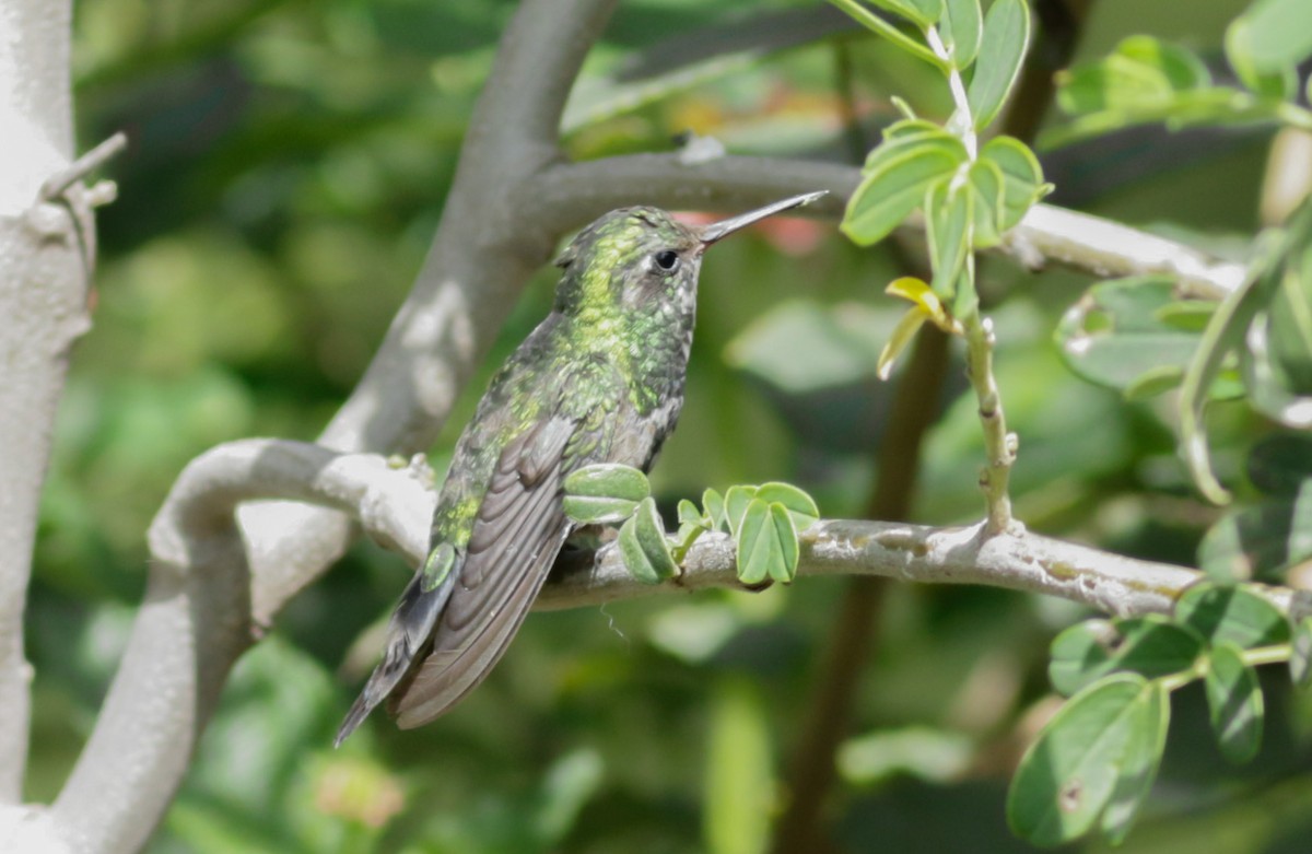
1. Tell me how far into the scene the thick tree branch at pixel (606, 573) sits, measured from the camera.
About 302 mm
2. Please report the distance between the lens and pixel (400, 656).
About 317 mm
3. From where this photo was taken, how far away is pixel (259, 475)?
About 313 mm
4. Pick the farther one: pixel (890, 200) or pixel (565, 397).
Pixel (565, 397)
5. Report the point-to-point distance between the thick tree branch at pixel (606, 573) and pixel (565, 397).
About 48 mm
